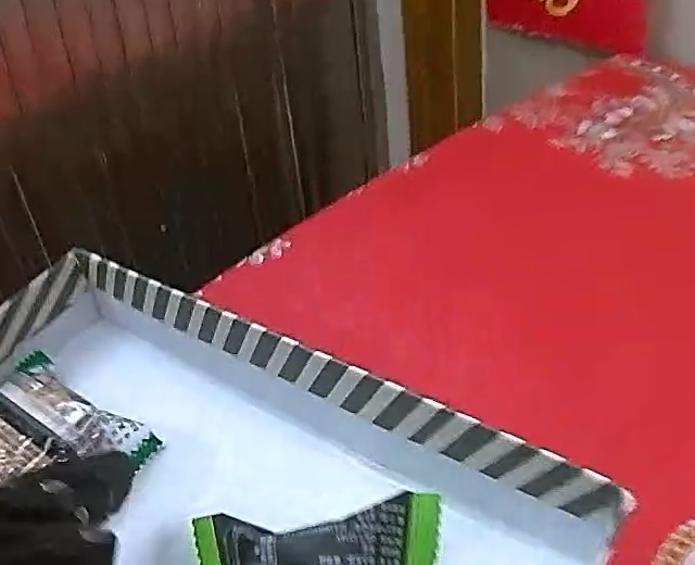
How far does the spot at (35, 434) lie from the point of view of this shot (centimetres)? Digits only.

19.6

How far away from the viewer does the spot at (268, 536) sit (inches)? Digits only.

5.8

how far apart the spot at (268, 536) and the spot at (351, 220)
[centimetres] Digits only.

19.8

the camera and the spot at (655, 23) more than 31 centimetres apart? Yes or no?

yes

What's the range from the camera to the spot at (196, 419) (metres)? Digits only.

0.223

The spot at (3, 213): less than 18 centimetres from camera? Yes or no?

no

